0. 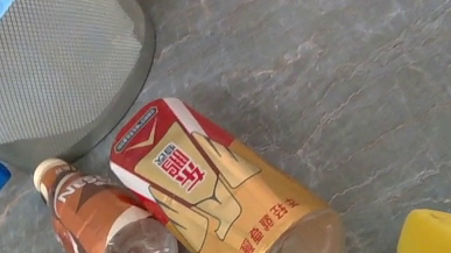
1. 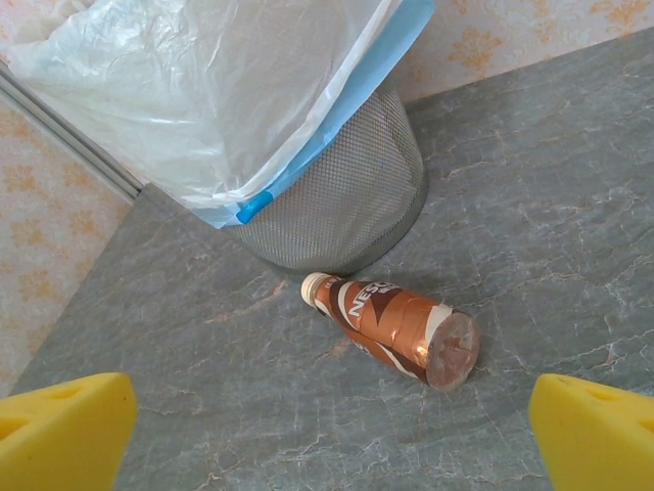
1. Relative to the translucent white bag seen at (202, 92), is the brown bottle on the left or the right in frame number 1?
right
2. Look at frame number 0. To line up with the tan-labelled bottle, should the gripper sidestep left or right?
right
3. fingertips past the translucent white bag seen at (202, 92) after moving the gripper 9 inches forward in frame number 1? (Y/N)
Y.
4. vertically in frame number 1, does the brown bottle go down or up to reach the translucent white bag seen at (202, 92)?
up
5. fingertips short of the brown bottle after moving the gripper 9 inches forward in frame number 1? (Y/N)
N.
